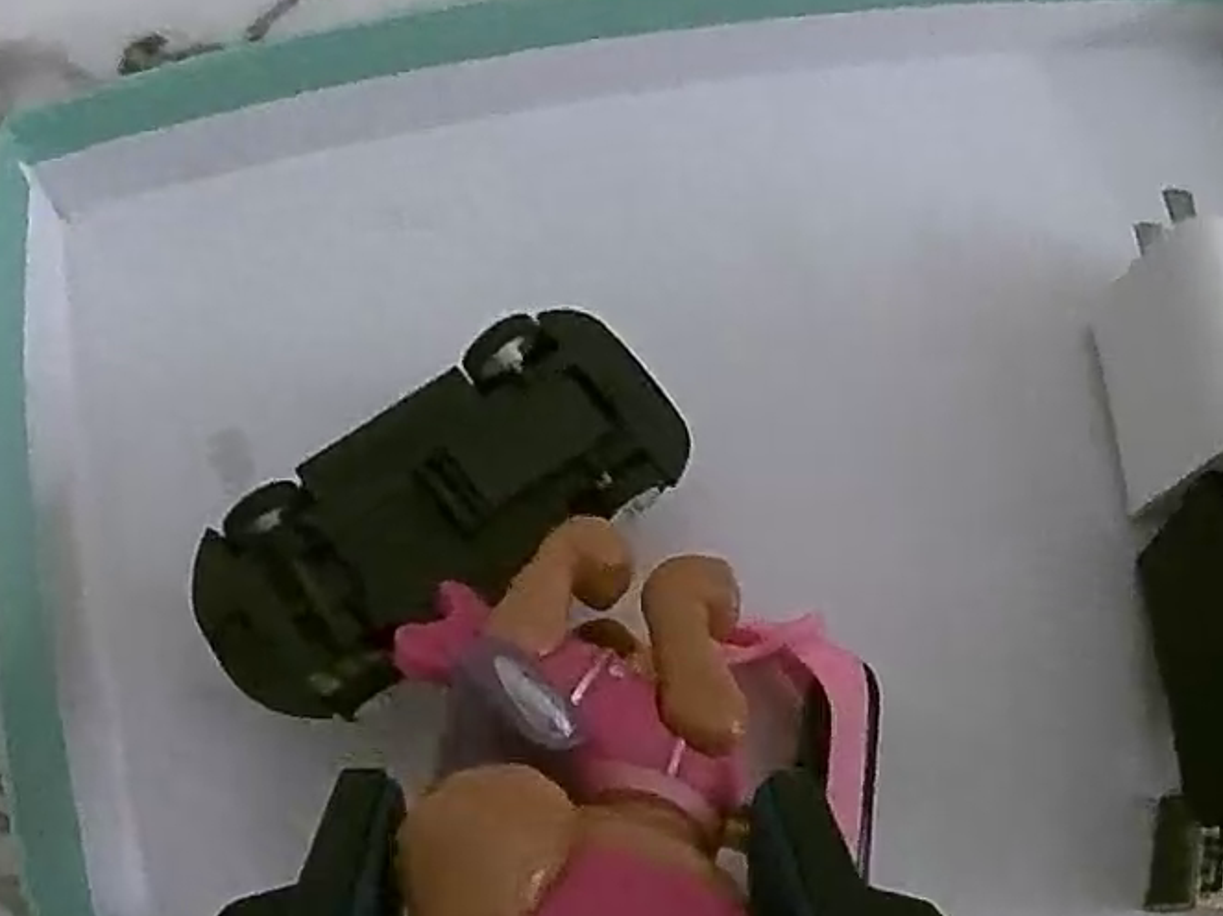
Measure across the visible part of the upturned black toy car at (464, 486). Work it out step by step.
True size ≈ 7.7 cm
Edge pixels: (221, 664), (638, 359)
Size in pixels = sqrt((638 - 221)^2 + (664 - 359)^2) = 517 px
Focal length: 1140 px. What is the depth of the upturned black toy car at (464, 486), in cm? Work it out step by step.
Distance = focal length * true size / size in pixels = 1140 * 7.7 / 517 = 17.0 cm
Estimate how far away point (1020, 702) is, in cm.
18.2
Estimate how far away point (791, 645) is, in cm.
16.6
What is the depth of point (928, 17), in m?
0.217
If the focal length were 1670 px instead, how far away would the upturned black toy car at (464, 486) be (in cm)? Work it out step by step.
Distance = focal length * true size / size in pixels = 1670 * 7.7 / 517 = 24.9 cm
